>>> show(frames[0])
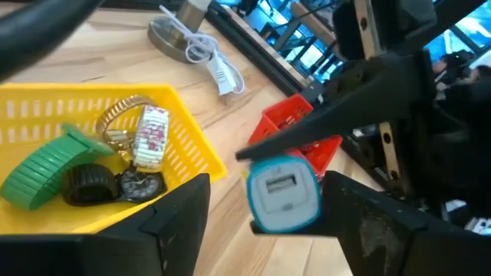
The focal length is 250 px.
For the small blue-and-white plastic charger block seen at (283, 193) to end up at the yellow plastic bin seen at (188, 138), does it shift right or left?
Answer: left
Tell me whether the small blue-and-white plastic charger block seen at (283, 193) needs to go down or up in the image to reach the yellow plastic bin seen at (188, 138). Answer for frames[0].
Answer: up
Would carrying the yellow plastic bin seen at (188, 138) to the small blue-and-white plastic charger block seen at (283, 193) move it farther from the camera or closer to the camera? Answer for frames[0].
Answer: closer
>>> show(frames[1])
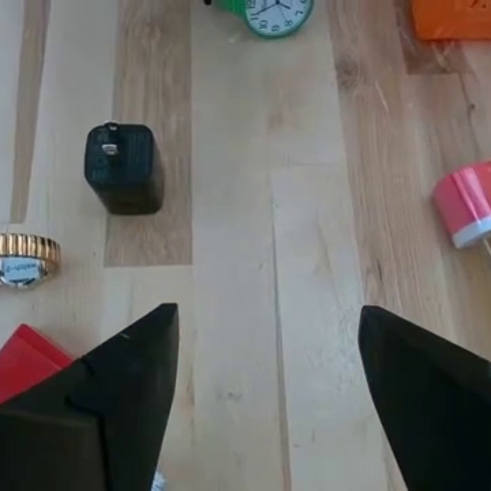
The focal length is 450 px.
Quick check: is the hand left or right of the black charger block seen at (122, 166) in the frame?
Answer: right
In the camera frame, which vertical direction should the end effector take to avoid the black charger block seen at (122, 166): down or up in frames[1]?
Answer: down
